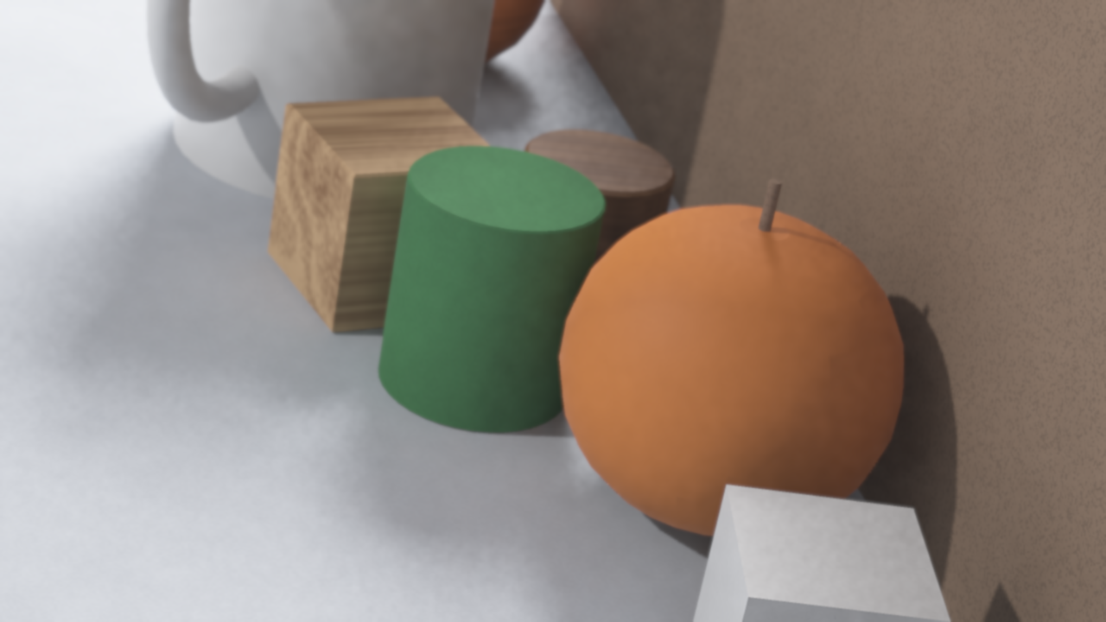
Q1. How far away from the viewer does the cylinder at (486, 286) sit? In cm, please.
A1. 43.9

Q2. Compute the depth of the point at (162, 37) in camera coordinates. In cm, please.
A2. 48.9

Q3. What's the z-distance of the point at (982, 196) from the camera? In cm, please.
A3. 41.2

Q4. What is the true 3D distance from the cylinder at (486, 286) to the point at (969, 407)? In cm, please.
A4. 9.8

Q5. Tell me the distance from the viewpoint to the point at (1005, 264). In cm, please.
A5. 40.3

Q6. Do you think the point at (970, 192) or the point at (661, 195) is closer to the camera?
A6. point at (970, 192)

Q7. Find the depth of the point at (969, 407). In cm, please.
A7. 41.4

